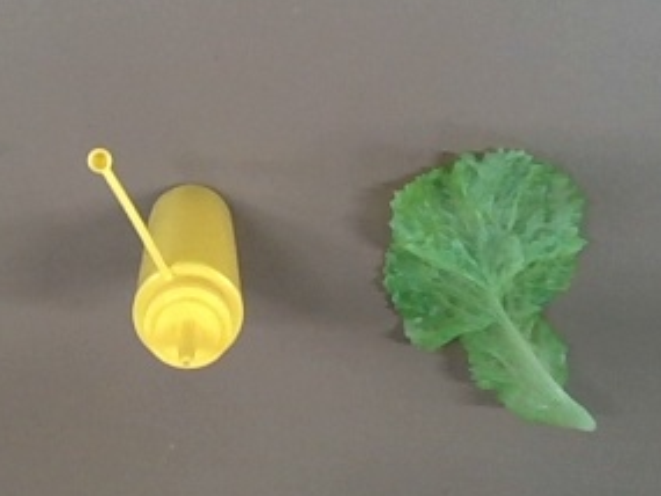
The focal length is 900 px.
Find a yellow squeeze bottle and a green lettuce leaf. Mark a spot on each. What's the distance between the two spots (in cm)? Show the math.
Yellow squeeze bottle: pixel (186, 302), depth ≈ 37.4 cm
Green lettuce leaf: pixel (485, 228), depth ≈ 49.8 cm
Difference in the image plane ≈ 16.6 cm
Depth difference = 49.8 - 37.4 = 12.4 cm
Straight-line distance = √(difference in the image plane² + depth difference²) = √(16.6² + 12.4²) = 20.7 cm
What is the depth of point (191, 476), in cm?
56.7
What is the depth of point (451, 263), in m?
0.50
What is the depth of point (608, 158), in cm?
50.3
